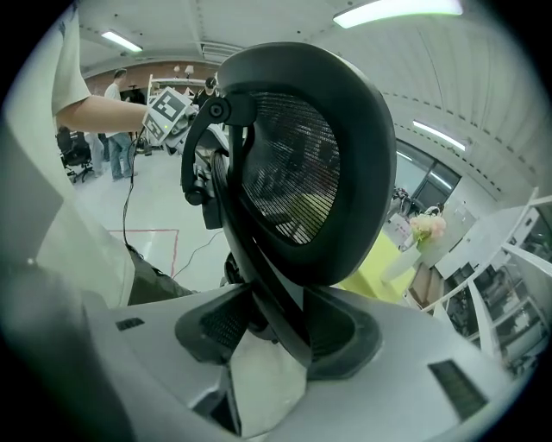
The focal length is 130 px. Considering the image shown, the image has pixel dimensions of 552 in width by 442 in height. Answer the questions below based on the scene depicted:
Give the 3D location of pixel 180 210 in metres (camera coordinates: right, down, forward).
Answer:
(-1.242, -0.145, 1.479)

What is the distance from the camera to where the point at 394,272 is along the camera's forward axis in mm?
444

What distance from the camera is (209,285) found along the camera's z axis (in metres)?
0.972

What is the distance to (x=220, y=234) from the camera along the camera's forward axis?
1.400m

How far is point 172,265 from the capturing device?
97.1 cm

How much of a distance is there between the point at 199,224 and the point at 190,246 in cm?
32.1

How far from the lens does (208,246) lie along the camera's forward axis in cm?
124.2

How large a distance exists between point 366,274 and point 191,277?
4.113ft

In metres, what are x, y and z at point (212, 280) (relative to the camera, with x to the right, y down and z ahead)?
(-0.550, 0.514, 1.009)

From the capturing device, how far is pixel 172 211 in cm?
141.3

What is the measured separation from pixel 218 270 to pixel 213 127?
113.8 cm

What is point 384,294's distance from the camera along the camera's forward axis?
43.3 centimetres

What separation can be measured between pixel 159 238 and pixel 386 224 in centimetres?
519.7

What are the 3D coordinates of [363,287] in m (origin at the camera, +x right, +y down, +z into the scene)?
(0.375, 0.286, 0.468)

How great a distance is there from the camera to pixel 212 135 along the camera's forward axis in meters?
0.262

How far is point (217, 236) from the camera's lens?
1.375 meters
